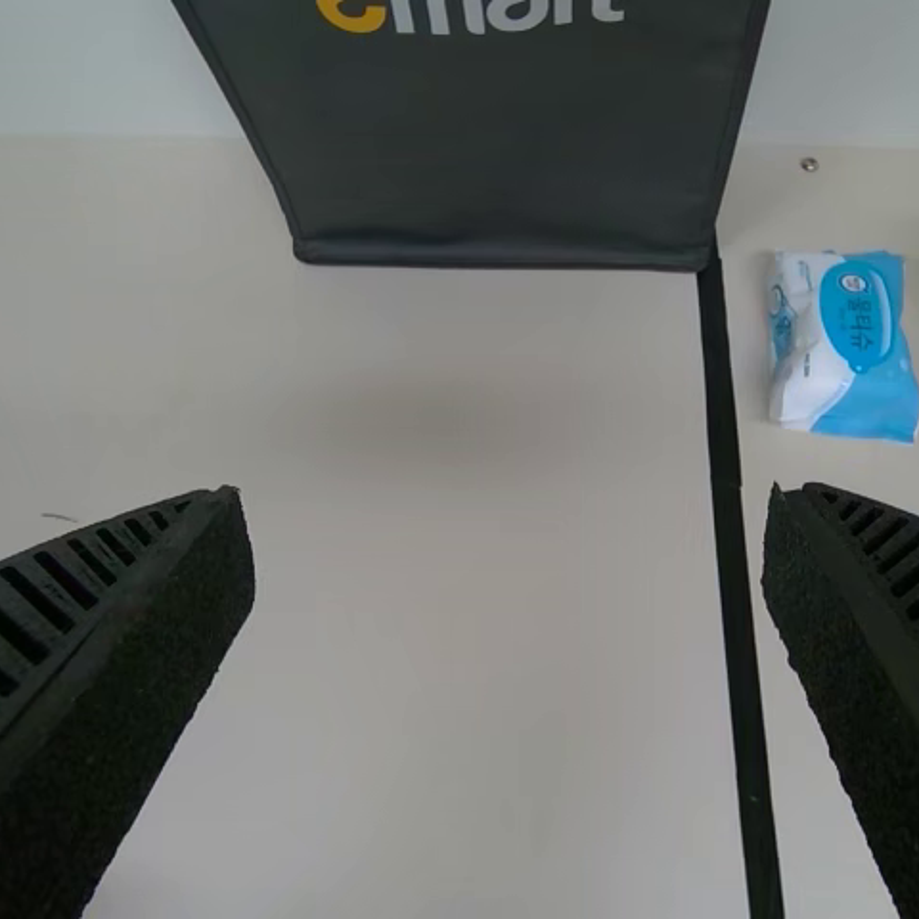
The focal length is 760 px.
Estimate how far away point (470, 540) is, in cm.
45.5
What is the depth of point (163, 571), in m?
0.09
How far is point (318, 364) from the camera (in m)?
0.51
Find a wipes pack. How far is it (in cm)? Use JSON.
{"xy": [843, 374], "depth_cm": 44.8}
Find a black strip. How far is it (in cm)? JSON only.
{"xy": [762, 872], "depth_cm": 38.2}
